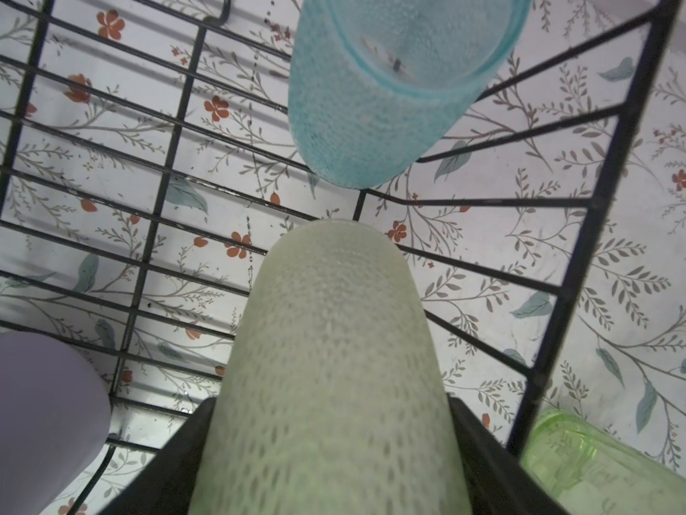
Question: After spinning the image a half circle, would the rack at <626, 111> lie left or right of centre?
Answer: left

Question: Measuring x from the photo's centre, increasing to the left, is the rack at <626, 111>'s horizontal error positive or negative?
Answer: negative

